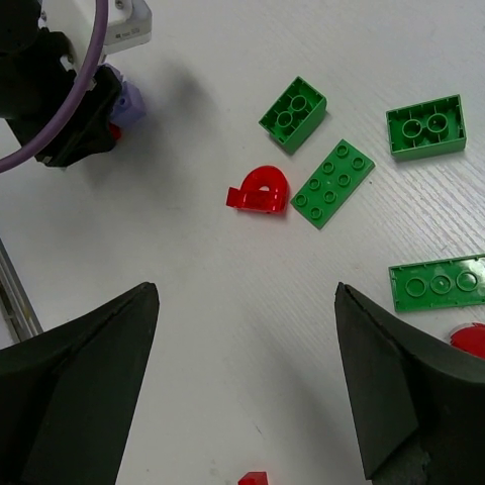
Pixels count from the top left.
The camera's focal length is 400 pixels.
- Need to know how long the green brick at (347, 166) is before moving on.
- 62 mm
- Tell me the width of the green brick at (347, 166) in the real world.
- 33 mm
- Need depth of the red lego at (250, 197) from the camera.
- 321 mm
- depth from camera for the green lego at (297, 113)
- 308 mm
- Work out how far the green brick at (347, 166) is from the camera's viewpoint.
- 297 mm
